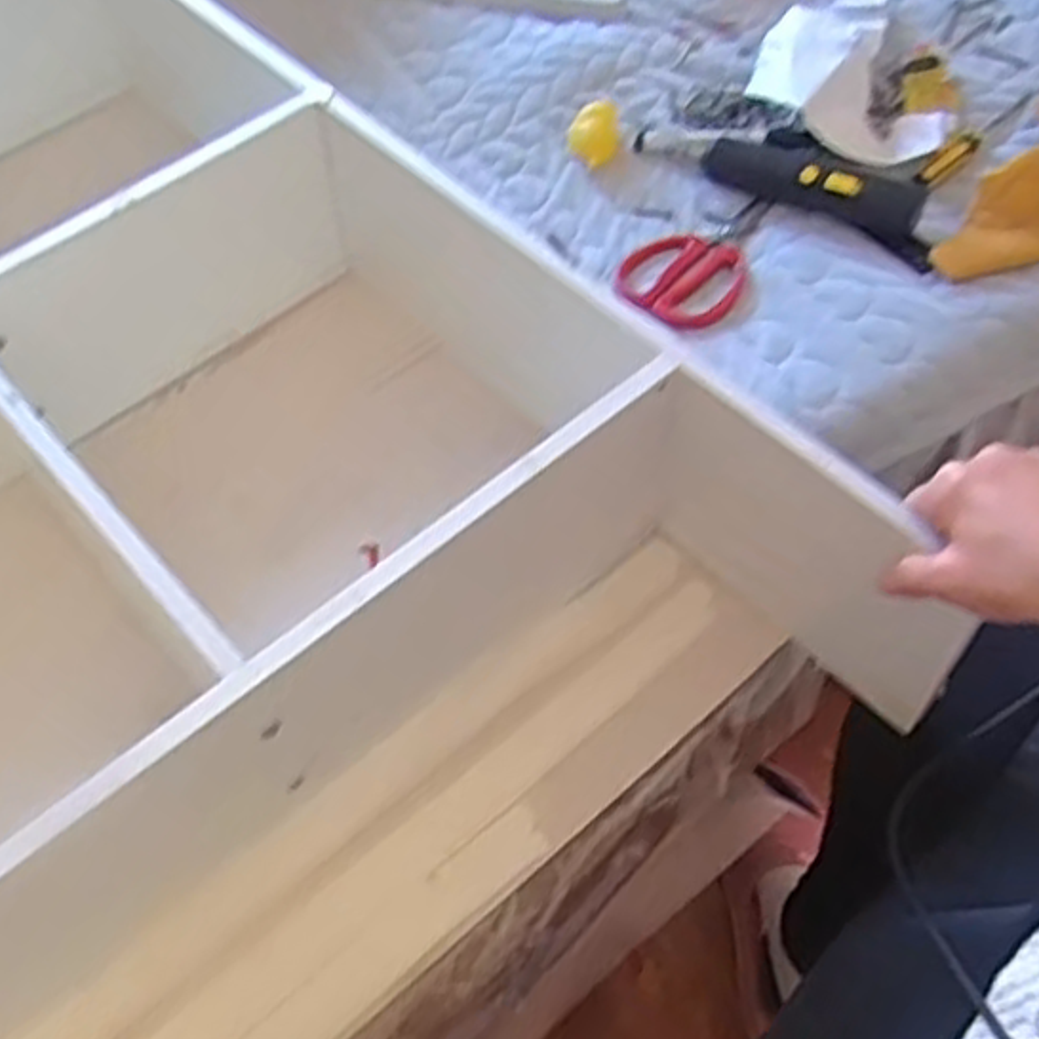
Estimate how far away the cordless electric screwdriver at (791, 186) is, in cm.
84.7
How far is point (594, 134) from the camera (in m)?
0.877
